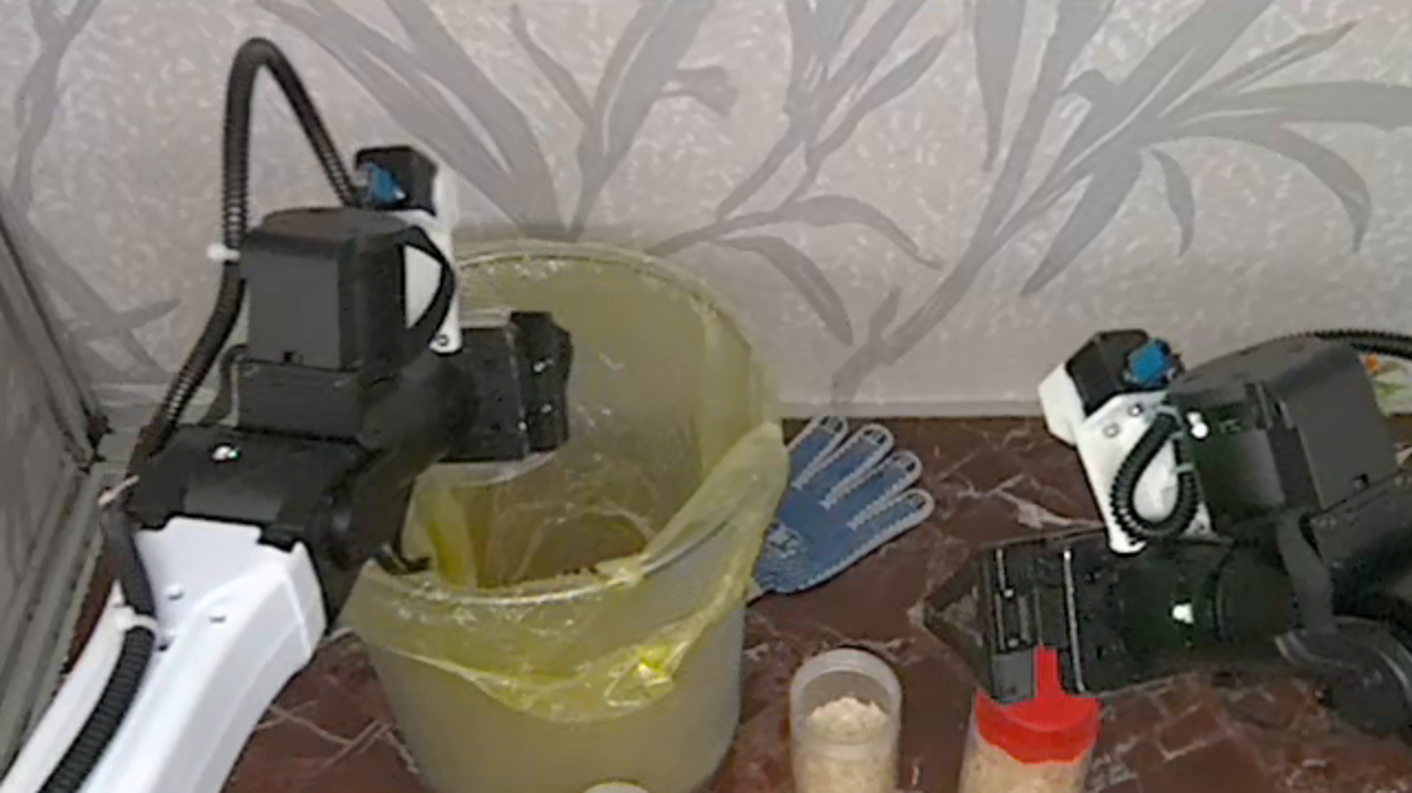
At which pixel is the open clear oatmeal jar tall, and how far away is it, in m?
(844, 701), 0.979 m
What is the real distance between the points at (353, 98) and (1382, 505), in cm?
74.8
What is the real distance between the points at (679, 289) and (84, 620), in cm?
51.1
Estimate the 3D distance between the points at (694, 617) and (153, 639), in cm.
33.9
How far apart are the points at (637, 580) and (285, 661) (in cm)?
21.5
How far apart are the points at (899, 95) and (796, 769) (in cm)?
44.7
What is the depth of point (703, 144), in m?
1.097
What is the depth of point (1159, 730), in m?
1.062
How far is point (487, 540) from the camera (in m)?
1.047
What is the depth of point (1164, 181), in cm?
112.1
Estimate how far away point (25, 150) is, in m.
1.084
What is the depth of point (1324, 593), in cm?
56.5
